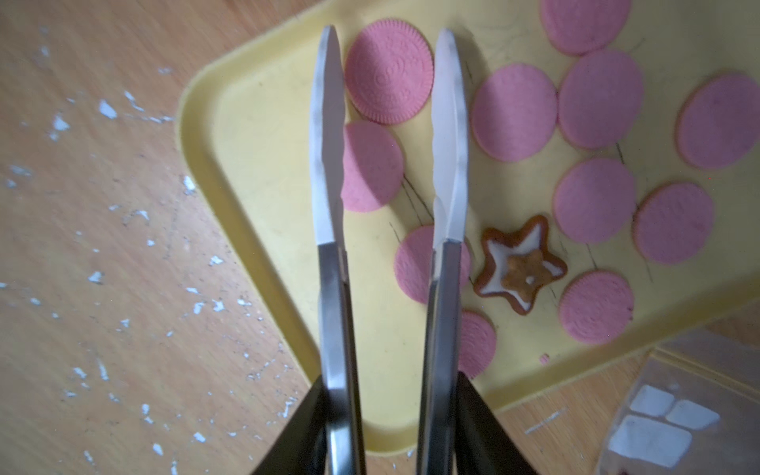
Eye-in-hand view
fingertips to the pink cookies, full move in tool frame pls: right by 6.4cm, then up by 7.8cm, then forward by 8.3cm
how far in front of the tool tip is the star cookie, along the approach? 5.3cm
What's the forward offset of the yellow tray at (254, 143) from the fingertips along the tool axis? 7.8cm
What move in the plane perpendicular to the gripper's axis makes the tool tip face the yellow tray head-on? left by 6.8cm, then up by 6.6cm
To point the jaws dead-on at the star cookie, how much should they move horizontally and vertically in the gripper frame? right by 6.8cm, then up by 1.6cm
